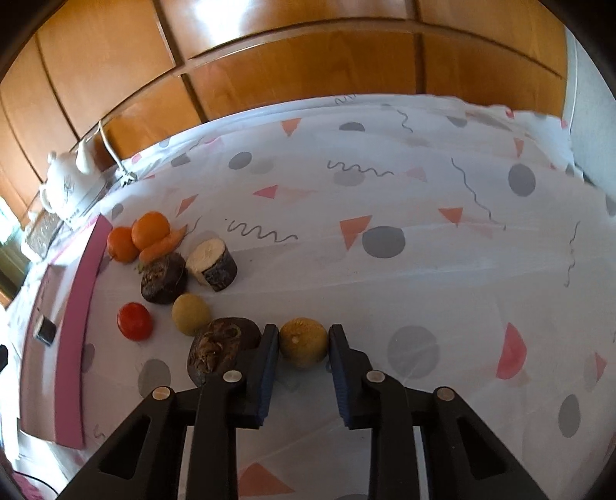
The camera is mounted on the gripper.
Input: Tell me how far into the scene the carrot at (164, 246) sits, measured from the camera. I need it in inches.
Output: 7 in
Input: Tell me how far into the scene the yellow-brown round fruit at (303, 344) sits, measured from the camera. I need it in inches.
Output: 4 in
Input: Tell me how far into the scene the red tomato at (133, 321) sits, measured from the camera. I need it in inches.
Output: 5 in
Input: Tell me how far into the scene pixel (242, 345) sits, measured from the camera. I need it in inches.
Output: 4 in
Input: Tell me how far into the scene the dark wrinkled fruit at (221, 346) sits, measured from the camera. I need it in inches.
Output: 4 in
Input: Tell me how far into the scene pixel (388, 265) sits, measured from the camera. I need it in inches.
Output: 6 in
